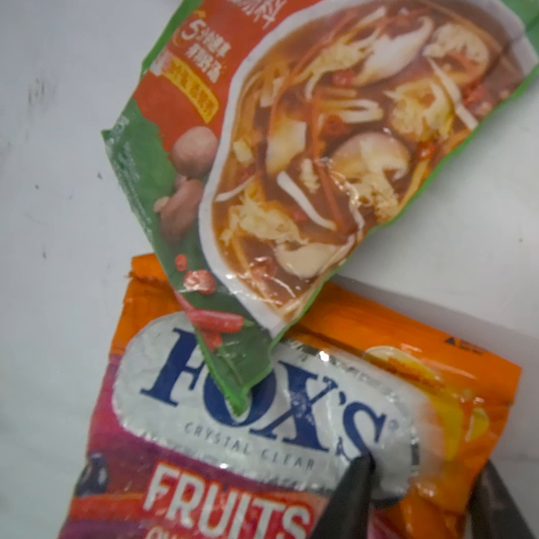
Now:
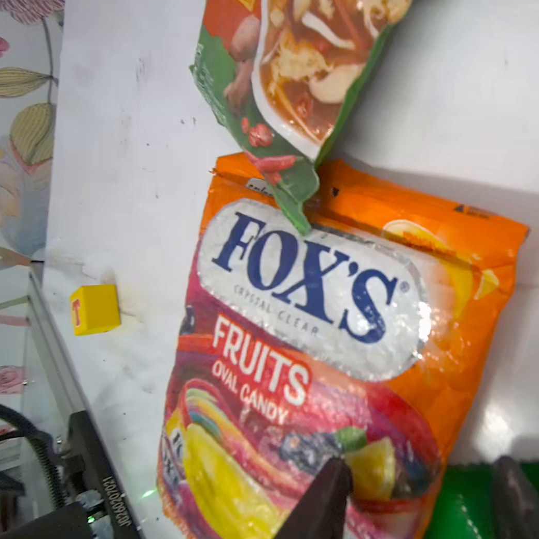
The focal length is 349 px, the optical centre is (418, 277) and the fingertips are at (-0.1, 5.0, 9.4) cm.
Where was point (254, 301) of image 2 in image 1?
[222, 442]
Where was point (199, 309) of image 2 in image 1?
[117, 459]
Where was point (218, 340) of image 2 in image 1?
[155, 498]
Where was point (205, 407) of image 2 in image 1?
out of view
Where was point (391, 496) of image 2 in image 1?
out of view
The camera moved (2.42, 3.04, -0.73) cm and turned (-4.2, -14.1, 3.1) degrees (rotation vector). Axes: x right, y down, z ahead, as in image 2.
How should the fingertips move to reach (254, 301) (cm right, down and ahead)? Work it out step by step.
Same point in image 1: (222, 442)
Lens distortion: small
Without the rotation = (222, 442) rotated by (4.2, 14.1, -3.1) degrees = (334, 405)
Parallax in y = 405 − 301 = 104 px
Pixels from centre = 405 − 277 = 128 px
Depth = (focal length × move down − pixels from centre × move ahead) / parallax = (349 × 3.04 − 128 × (-0.73)) / 104 = (1060.96 − (-93.44)) / 104 = 1154.4 / 104 = 11.1 cm
Right of the camera = (x − centre x) × depth / focal length = (254 − 418) × 11.1 / 349 = -5.2 cm
Down from the camera = (y − centre y) × depth / focal length = (301 − 277) × 11.1 / 349 = 0.8 cm
From the fingertips = (right, down, depth) − fingertips = (-5.2, 0.8, 11.1) − (-0.1, 5.0, 9.4) = (-5.1, -4.2, 1.7) cm
Between the fingers? no
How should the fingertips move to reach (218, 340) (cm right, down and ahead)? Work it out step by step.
Same point in image 1: (155, 498)
Lens distortion: small
Without the rotation = (155, 498) rotated by (4.2, 14.1, -3.1) degrees = (287, 448)
Parallax in y = 448 − 340 = 108 px
Pixels from centre = 448 − 277 = 171 px
Depth = (focal length × move down − pixels from centre × move ahead) / parallax = (349 × 3.04 − 171 × (-0.73)) / 108 = (1060.96 − (-124.83)) / 108 = 1185.79 / 108 = 11.0 cm
Right of the camera ≈ -6.3 cm
Down from the camera ≈ 1.8 cm
From the fingertips = (right, down, depth) − fingertips = (-6.3, 1.8, 11.0) − (-0.1, 5.0, 9.4) = (-6.2, -3.2, 1.6) cm
Between the fingers? no
